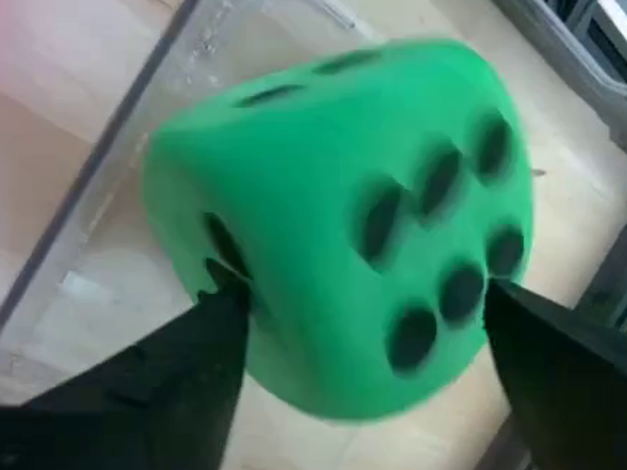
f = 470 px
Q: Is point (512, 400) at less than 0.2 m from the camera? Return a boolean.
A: true
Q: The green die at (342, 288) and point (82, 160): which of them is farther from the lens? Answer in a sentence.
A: Comparing how far the green die at (342, 288) and point (82, 160) are from the camera, the farther is point (82, 160).
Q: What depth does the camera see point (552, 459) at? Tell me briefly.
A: The depth of point (552, 459) is 0.080 m.
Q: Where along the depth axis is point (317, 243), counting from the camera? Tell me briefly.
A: Point (317, 243) has a depth from the camera of 0.088 m.
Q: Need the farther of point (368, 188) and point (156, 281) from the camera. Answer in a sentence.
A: Between point (368, 188) and point (156, 281), the one lying at greater depth is point (156, 281).
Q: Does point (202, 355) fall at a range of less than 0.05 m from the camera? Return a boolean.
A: false
